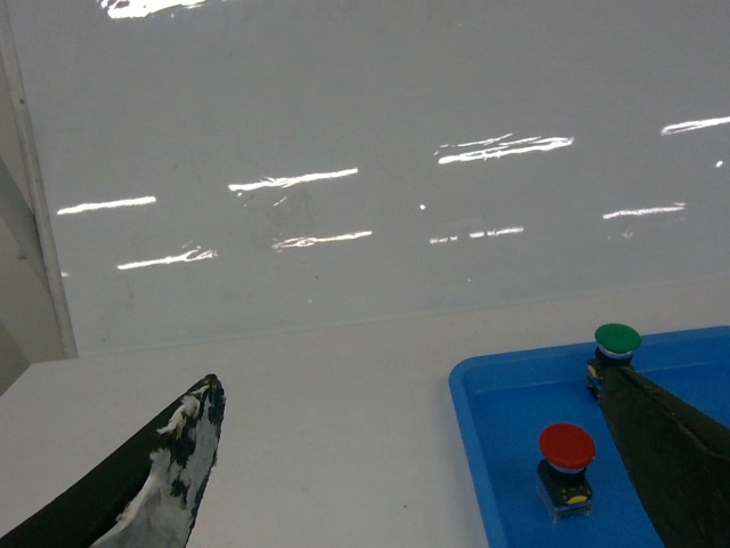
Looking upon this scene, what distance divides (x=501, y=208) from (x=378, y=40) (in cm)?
26.7

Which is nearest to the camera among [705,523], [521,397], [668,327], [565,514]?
[705,523]

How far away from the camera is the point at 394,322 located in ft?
2.042

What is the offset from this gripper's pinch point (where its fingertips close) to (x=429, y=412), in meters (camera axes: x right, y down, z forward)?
(0.045, 0.109, 0.373)

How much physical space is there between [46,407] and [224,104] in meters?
0.441

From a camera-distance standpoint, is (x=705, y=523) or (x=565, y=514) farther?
(x=565, y=514)

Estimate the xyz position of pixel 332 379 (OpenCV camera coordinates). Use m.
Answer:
(-0.052, 0.110, 0.538)

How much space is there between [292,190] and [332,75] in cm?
15.5

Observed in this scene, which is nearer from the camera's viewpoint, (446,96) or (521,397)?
(521,397)

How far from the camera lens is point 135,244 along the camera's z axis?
63.0 centimetres

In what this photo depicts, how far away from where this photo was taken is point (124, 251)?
0.632 m

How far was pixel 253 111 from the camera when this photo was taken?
0.599 meters

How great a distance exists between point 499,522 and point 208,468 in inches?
11.84

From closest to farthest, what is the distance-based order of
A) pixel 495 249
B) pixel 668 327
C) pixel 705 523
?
pixel 705 523 < pixel 668 327 < pixel 495 249

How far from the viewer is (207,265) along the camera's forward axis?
2.079ft

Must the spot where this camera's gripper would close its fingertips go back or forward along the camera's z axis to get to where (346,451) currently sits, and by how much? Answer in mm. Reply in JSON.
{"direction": "forward", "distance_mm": 346}

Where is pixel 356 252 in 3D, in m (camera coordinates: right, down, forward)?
(-0.028, -0.044, 0.627)

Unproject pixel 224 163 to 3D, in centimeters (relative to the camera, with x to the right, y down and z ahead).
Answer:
(-20.5, -16.3, 61.3)

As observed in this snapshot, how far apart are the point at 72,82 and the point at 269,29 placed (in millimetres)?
270

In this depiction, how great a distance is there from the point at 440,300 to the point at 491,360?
0.166m

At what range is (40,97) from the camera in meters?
0.600

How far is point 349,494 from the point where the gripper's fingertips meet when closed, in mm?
348

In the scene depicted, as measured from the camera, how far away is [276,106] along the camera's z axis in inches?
23.51

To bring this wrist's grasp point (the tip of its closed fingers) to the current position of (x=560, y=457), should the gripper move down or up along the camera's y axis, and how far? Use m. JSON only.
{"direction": "down", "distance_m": 0.098}

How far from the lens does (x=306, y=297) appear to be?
63.7 cm

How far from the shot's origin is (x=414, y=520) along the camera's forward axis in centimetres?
37.7

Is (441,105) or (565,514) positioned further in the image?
(441,105)
